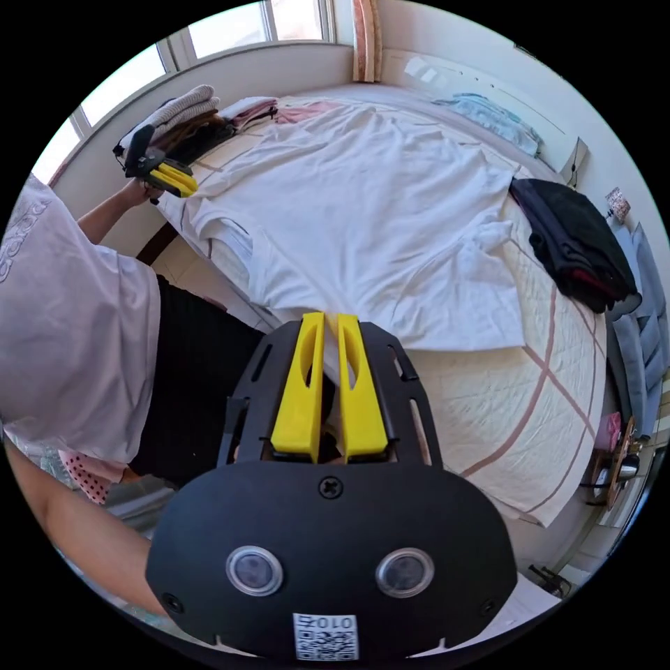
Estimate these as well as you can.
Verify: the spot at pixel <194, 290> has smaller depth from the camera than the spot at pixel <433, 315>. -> no
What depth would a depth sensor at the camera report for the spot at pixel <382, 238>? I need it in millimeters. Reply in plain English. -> The distance between the lens and the spot at pixel <382, 238> is 228 mm.
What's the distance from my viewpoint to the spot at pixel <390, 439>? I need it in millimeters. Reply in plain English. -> The spot at pixel <390, 439> is at a depth of 62 mm.
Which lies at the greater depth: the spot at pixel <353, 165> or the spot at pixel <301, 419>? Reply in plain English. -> In terms of distance to the camera, between the spot at pixel <353, 165> and the spot at pixel <301, 419> the larger belongs to the spot at pixel <353, 165>.
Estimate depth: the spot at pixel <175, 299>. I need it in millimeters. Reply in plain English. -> Looking through the camera, the spot at pixel <175, 299> is about 278 mm away.
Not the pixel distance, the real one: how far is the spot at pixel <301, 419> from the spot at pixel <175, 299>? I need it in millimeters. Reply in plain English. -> The straight-line distance between the spot at pixel <301, 419> and the spot at pixel <175, 299> is 361 mm.
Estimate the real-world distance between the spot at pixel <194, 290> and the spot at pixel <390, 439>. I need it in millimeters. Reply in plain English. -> In the real scene, the spot at pixel <194, 290> and the spot at pixel <390, 439> are separated by 1272 mm, point to point.
